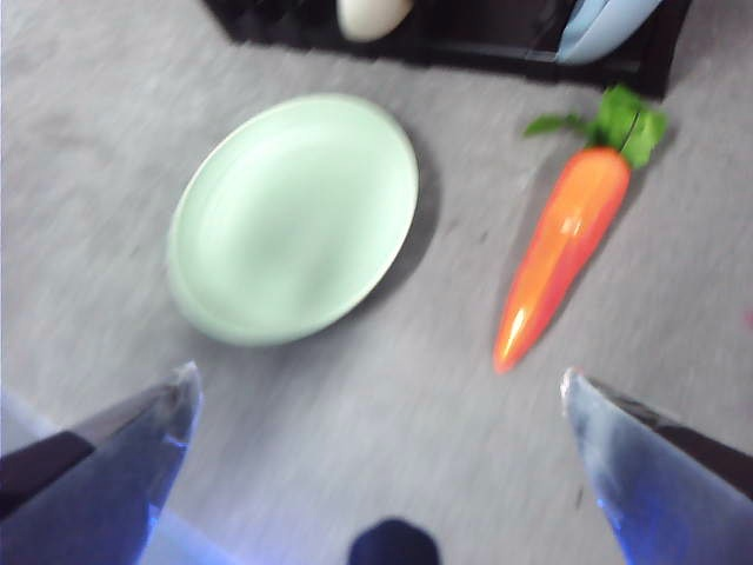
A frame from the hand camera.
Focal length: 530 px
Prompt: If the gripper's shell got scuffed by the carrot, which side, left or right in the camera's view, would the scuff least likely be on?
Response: left

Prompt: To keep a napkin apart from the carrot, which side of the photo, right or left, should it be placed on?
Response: left

